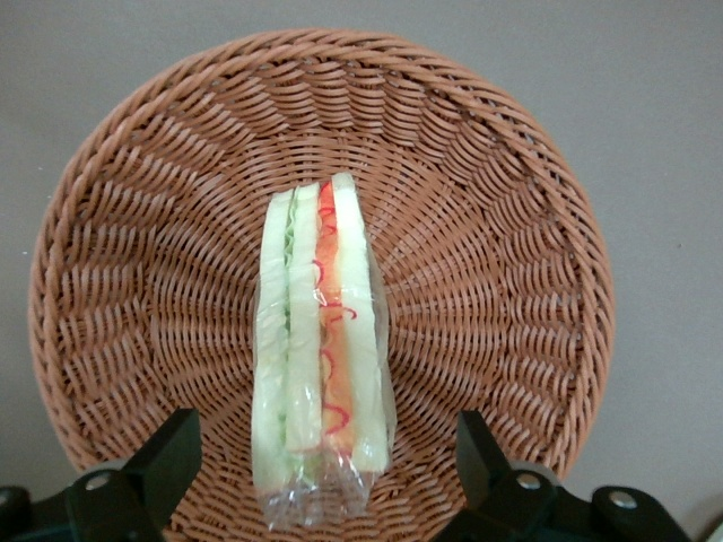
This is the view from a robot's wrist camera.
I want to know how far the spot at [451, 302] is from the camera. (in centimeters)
25.3 cm.

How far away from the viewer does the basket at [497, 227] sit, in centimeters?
25.2 cm.

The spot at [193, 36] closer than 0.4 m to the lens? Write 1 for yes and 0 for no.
1

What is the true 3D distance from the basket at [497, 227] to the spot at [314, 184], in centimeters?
10.7 cm.

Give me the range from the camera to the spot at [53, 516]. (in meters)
0.100 m.

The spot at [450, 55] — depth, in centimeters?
25.6 cm.

